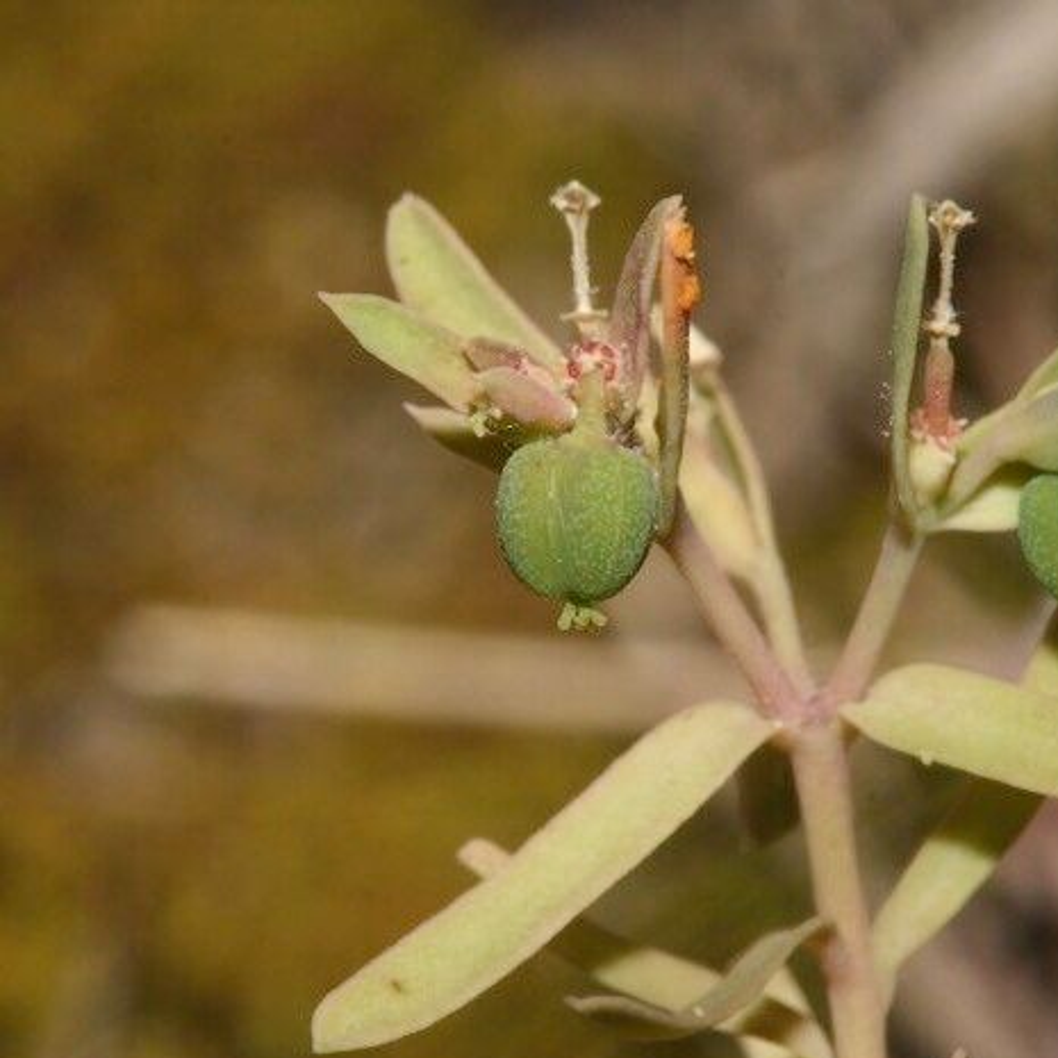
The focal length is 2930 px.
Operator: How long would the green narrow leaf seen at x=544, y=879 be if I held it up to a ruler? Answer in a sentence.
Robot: My estimate is 1.0 centimeters.
